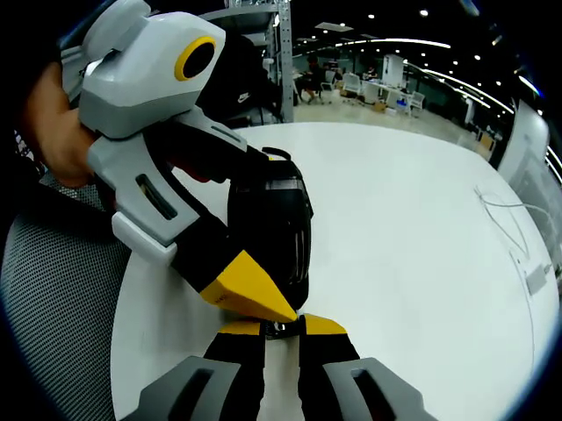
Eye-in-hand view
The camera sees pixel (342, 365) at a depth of 0.051 m.
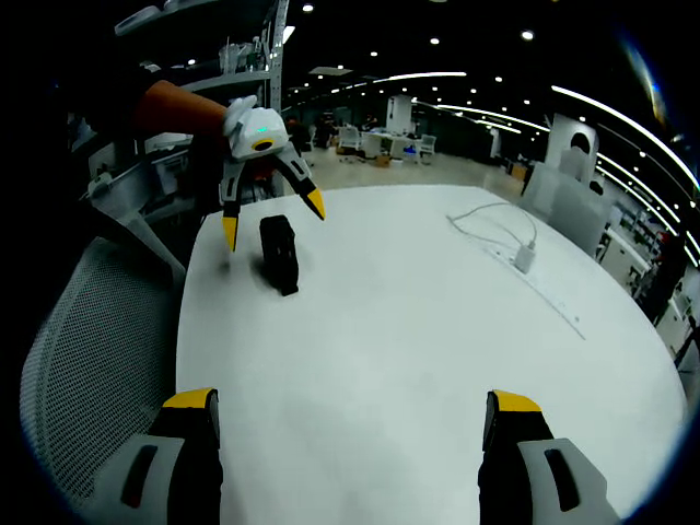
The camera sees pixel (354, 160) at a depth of 4.009 m.
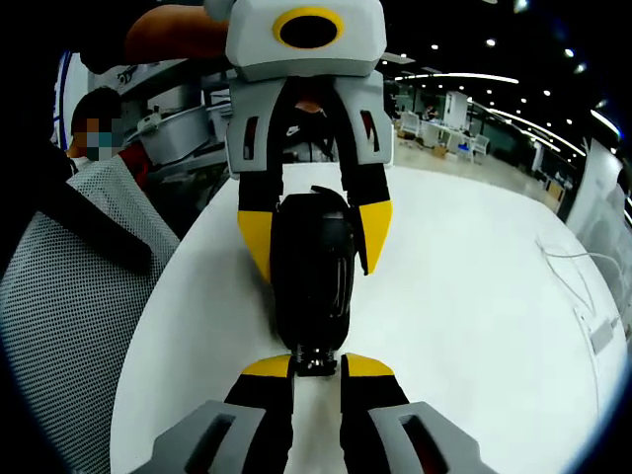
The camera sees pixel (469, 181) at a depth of 0.430 m.
